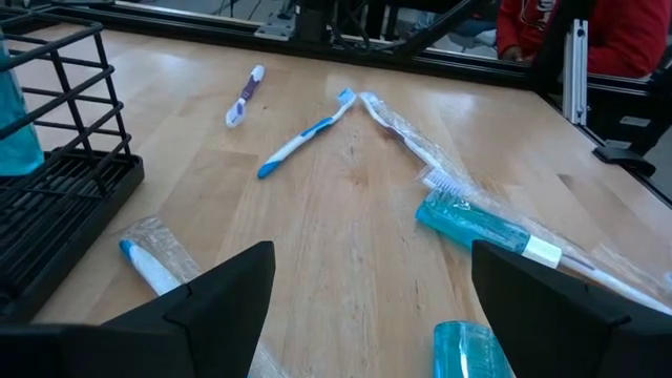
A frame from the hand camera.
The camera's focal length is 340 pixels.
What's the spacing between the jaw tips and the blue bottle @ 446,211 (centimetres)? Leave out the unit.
13.9
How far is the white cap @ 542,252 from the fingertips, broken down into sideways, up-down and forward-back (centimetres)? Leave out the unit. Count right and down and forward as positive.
(+11.4, +5.0, +8.6)
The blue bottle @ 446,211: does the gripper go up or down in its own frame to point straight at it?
down
